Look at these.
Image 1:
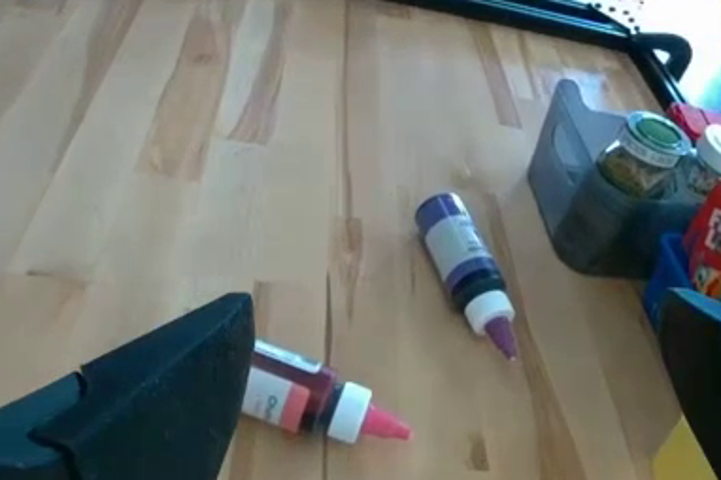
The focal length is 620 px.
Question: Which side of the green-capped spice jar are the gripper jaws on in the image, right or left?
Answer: left

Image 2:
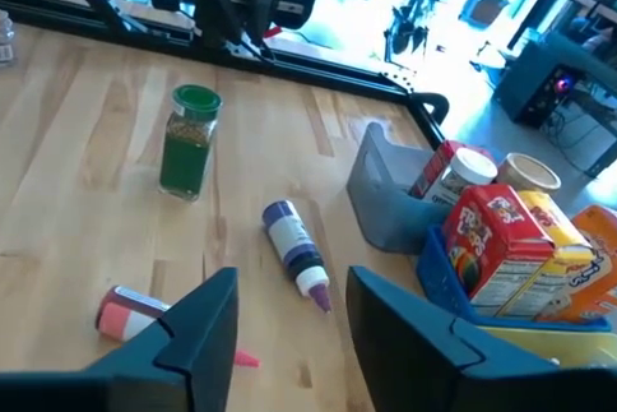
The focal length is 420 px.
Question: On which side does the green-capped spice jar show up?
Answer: left

